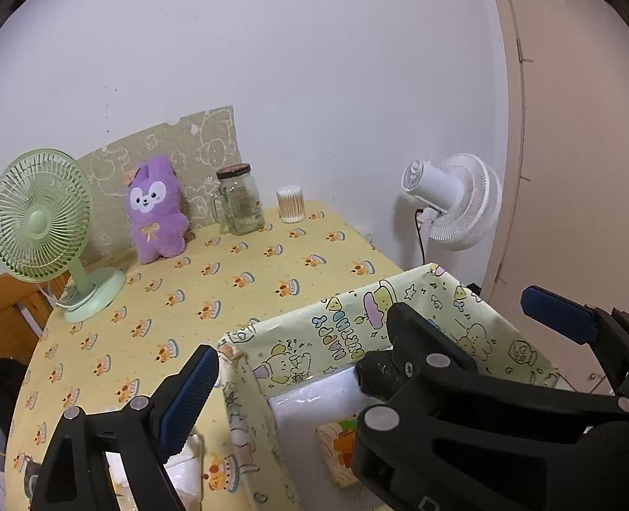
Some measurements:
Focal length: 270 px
* **distant one of the point at column 473, row 301, the point at column 186, row 178:** the point at column 186, row 178
* **the point at column 398, row 121 farther than the point at column 279, row 367 by:** 495 mm
* **estimated 3D distance, the point at column 186, row 178 to the point at column 119, row 184:** 172 mm
* **the point at column 119, row 184 depth:** 498 mm
* **Euclidean the point at column 279, row 367–the point at column 291, row 389:** 35 mm
* **depth at the point at column 467, row 230:** 598 mm
